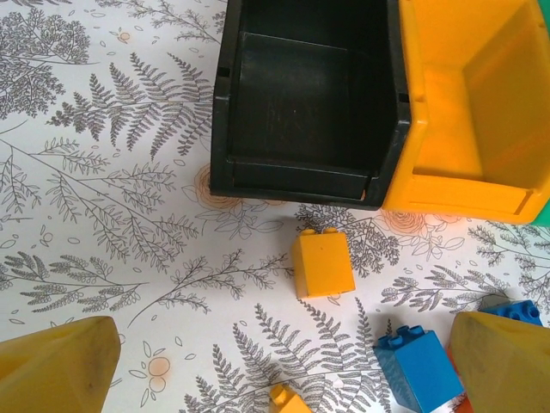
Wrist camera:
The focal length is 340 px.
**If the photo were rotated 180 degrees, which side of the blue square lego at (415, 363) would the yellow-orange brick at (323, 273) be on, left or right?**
Right

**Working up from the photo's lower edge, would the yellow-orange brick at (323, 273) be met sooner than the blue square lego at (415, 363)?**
No

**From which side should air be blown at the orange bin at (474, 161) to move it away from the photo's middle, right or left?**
Left

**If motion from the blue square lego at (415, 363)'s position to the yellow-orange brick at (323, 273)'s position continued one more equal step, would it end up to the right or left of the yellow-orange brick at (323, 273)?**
Left

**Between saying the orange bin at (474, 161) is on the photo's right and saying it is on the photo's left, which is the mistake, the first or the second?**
The second

